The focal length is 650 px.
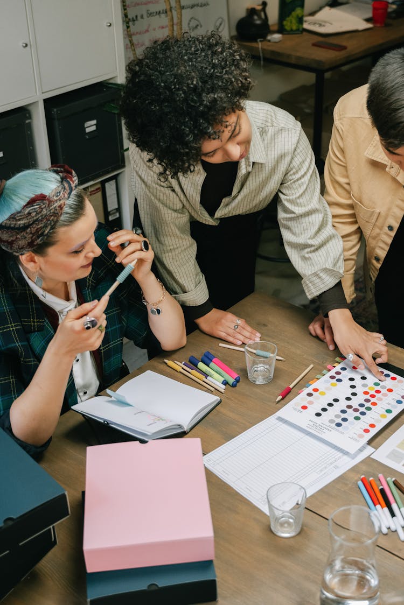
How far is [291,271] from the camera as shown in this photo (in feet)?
12.3

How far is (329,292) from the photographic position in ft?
5.76

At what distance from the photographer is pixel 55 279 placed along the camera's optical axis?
1.49 m

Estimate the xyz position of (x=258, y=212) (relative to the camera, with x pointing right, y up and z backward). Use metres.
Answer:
(0.20, 0.31, -2.29)

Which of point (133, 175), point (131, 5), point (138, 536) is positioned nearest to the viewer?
point (138, 536)

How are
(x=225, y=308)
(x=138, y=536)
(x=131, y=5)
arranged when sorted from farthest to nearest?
(x=131, y=5), (x=225, y=308), (x=138, y=536)

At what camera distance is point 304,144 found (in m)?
1.74

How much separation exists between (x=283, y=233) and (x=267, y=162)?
0.21 m

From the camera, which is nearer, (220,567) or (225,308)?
(220,567)

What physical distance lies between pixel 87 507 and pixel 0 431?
0.22 m

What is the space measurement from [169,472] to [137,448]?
9 centimetres

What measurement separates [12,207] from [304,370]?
30.8 inches

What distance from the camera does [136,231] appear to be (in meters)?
1.71

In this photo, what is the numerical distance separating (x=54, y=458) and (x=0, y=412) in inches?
6.4

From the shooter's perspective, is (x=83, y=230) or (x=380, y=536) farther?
(x=83, y=230)

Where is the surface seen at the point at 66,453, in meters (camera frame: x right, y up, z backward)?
(-0.29, -0.32, -1.37)

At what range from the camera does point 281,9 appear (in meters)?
3.86

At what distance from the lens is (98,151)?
273 cm

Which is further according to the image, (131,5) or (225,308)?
(131,5)

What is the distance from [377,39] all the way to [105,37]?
192 cm

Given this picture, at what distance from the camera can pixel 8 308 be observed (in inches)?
57.9

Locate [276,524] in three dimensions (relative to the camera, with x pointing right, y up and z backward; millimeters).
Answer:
(133, -399, -1172)

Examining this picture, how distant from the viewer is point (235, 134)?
4.89 ft
